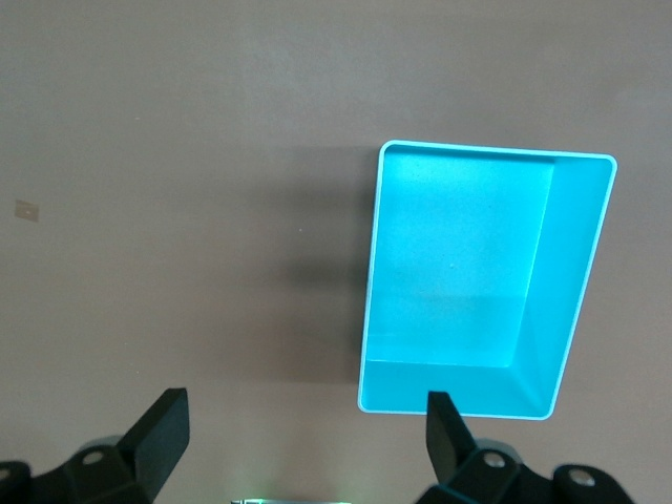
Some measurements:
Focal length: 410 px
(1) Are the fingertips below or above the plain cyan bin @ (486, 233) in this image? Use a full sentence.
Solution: In the image, the fingertips are below the plain cyan bin @ (486, 233).
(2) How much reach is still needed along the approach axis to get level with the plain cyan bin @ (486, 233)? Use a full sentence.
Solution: The fingertips would draw level with the plain cyan bin @ (486, 233) after a forward move of 14.6 inches.
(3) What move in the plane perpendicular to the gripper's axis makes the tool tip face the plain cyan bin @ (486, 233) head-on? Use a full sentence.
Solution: The alignment correction needed for the plain cyan bin @ (486, 233) in the gripper frame is 8.2 inches to the right and 1.7 inches up.
